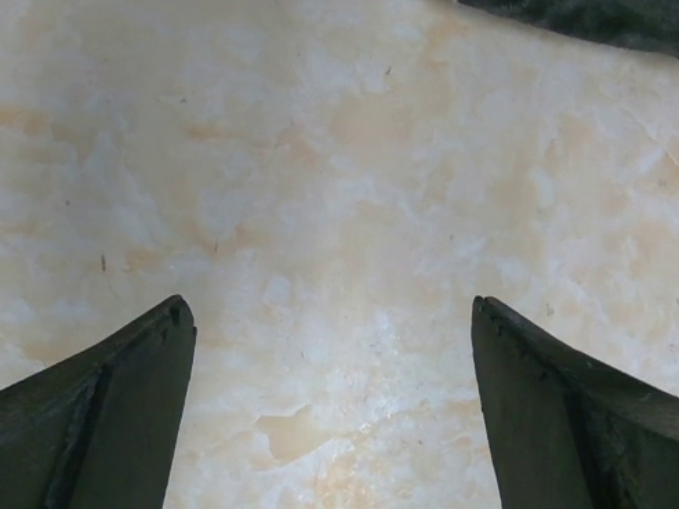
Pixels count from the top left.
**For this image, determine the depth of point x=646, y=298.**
About 39.9 centimeters

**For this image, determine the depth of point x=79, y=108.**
About 28.8 centimeters

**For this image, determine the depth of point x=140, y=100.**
About 29.6 centimeters

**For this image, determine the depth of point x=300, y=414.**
About 32.7 centimeters

